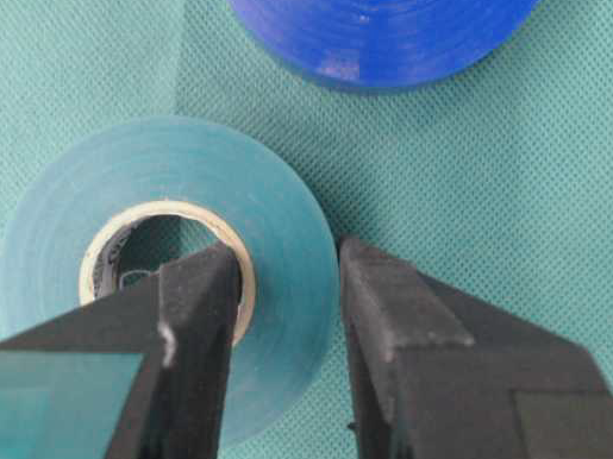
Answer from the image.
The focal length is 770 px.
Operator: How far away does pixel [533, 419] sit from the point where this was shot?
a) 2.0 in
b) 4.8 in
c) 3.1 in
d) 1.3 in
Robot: c) 3.1 in
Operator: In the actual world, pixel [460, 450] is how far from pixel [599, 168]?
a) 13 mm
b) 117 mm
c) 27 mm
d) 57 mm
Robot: b) 117 mm
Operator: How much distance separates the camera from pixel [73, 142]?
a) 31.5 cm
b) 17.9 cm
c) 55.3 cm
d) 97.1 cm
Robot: b) 17.9 cm
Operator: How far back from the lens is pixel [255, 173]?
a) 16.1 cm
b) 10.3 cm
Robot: a) 16.1 cm
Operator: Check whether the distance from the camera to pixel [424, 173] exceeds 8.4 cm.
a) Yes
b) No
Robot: a) Yes
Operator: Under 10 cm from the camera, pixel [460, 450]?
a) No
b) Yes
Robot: b) Yes
